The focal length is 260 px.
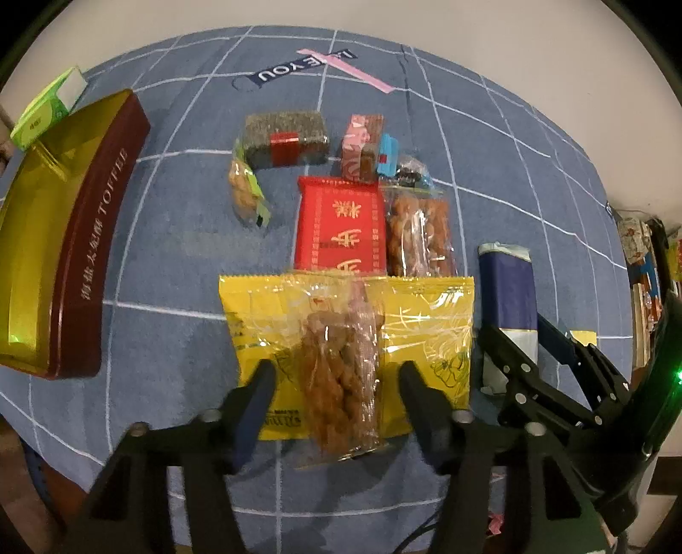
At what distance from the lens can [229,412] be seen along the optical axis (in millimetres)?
72

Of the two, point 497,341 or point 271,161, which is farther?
point 271,161

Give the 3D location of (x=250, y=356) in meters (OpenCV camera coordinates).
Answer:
(-0.043, 0.032, 0.125)

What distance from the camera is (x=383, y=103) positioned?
0.689 feet

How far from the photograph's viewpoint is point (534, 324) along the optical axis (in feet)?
0.532

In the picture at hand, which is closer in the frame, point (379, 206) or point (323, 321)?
point (323, 321)

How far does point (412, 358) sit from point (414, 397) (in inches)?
2.13

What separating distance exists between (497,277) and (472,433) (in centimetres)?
14.4

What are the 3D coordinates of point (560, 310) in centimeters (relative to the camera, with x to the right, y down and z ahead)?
(23.2, 1.8, 19.8)

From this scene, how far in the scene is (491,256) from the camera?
0.177m

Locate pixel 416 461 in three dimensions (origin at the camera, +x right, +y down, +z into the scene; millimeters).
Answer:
(54, 114, 147)

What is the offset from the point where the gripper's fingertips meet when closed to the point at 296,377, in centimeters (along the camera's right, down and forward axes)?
(-2.0, 0.8, -0.3)

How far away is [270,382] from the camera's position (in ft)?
0.321

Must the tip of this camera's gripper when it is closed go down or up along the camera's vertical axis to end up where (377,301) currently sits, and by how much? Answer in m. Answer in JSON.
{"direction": "up", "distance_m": 0.031}

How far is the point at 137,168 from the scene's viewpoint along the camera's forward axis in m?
0.157

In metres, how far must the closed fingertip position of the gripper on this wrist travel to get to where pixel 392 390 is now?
0.036

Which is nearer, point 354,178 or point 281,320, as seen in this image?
point 281,320

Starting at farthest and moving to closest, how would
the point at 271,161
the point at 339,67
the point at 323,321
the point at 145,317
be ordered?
1. the point at 339,67
2. the point at 271,161
3. the point at 145,317
4. the point at 323,321

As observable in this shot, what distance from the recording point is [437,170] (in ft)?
0.657

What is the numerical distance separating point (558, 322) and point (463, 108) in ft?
0.883

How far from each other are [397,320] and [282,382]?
0.228ft

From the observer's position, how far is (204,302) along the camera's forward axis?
148 millimetres

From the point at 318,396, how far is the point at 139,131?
0.846ft

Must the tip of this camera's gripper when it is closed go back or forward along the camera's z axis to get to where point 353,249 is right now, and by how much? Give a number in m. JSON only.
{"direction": "forward", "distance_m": 0.026}

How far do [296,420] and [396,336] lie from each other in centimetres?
7.2

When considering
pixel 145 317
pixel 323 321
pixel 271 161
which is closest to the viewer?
pixel 323 321

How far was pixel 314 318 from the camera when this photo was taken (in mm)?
119
